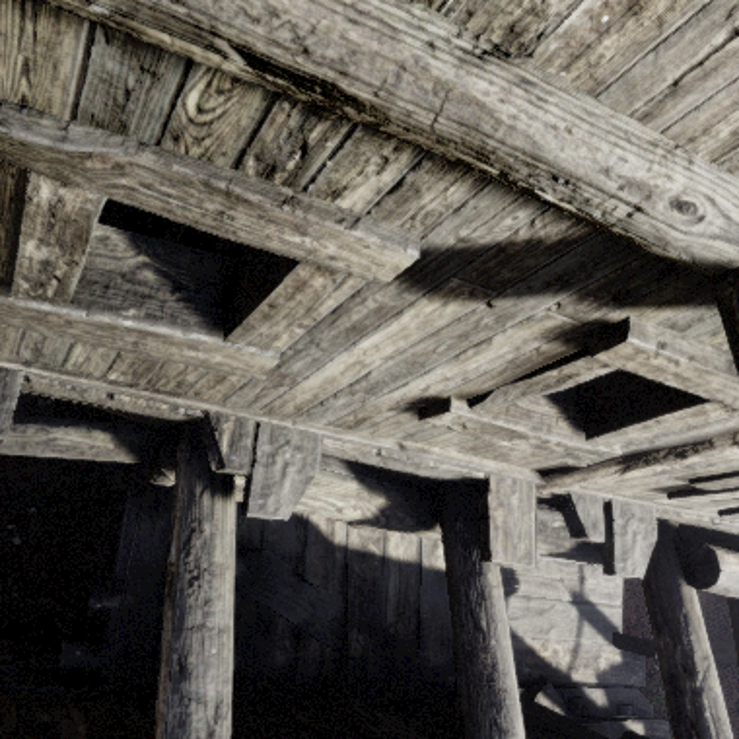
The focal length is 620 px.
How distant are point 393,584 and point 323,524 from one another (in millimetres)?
1154

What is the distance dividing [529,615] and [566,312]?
281 inches

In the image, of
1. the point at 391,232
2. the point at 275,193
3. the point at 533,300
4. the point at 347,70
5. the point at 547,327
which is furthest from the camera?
the point at 547,327

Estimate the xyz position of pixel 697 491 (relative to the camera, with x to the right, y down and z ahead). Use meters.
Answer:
(2.40, 0.89, 5.12)

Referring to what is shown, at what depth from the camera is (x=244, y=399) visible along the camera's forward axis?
12.2 ft

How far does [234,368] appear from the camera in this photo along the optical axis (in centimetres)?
311

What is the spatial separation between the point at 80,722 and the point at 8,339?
325 centimetres

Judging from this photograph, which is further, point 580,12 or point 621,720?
point 621,720

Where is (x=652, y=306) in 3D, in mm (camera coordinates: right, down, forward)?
(1105, -261, 2665)

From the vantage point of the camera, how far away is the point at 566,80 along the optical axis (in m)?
1.58

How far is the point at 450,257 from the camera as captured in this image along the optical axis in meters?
2.31

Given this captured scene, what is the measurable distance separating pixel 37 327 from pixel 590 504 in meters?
4.42

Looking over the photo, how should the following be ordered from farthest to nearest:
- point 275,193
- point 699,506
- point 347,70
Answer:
point 699,506, point 275,193, point 347,70

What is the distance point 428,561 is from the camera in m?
7.96

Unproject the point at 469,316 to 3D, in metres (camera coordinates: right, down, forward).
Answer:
(0.41, -0.23, 2.73)

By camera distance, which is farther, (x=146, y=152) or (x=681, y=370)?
(x=681, y=370)

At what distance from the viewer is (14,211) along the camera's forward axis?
6.54 feet

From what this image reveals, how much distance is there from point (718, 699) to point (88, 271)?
5974 mm

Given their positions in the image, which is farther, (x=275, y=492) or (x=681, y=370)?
(x=275, y=492)

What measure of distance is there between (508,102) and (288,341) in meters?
1.73

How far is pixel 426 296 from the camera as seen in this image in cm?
258

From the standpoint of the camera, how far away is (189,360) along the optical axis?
9.91 feet

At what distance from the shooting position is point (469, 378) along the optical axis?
3366mm
